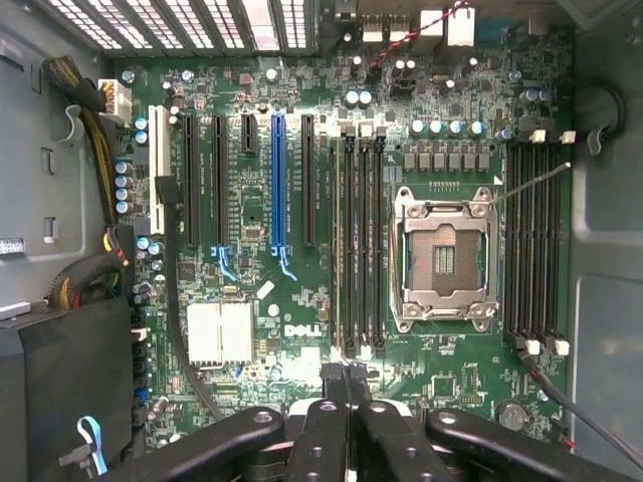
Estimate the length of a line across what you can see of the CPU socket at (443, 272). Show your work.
Real size ≈ 8.3 cm
Edges: (443, 201), (443, 319)
Size in pixels = 319 - 201 = 118 px
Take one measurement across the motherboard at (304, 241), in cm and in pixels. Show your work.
Real size ≈ 30.4 cm
Edges: (137, 245), (567, 235)
Size in pixels = √((567 - 137)² + (245 - 235)²) = 430 px
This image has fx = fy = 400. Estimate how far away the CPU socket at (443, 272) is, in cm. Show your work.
Distance from the camera = focal length · real size / size in pixels = 400 · 8.3 / 118 = 28.1 cm
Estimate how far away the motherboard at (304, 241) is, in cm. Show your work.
Distance from the camera = focal length · real size / size in pixels = 400 · 30.4 / 430 = 28.3 cm
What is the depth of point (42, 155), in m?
0.216
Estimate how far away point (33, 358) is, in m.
0.171
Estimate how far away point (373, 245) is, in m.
0.280
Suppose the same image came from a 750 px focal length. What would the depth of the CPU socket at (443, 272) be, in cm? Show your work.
Distance from the camera = focal length · real size / size in pixels = 750 · 8.3 / 118 = 52.8 cm
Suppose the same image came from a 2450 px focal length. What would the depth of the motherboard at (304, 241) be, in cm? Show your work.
Distance from the camera = focal length · real size / size in pixels = 2450 · 30.4 / 430 = 173.2 cm
